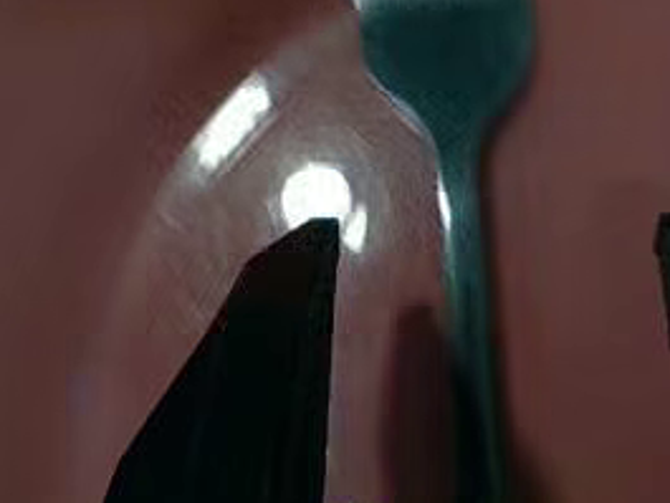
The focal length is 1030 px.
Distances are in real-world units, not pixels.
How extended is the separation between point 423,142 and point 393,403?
3.2 centimetres

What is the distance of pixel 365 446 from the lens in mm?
121

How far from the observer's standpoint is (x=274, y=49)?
133 mm

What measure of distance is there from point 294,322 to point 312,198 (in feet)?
0.15

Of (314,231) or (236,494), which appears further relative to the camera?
(314,231)

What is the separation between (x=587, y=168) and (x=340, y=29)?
3.7 centimetres

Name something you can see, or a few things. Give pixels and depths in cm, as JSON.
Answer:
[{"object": "fork", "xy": [441, 29], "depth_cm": 12.3}]

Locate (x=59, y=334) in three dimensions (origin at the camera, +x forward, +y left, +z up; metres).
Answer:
(0.130, 0.033, -0.010)

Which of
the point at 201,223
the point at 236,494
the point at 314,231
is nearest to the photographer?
the point at 236,494

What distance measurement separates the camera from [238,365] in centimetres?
8.2

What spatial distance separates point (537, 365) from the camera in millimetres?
116

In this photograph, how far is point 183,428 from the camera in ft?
0.26

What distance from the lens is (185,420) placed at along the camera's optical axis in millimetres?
78

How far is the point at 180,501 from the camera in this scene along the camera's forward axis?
7.2cm

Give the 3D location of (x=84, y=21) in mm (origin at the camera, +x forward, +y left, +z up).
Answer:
(125, 31, 28)

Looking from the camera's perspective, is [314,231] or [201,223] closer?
[314,231]

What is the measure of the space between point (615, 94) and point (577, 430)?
0.04 meters

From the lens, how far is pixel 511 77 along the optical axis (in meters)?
0.12
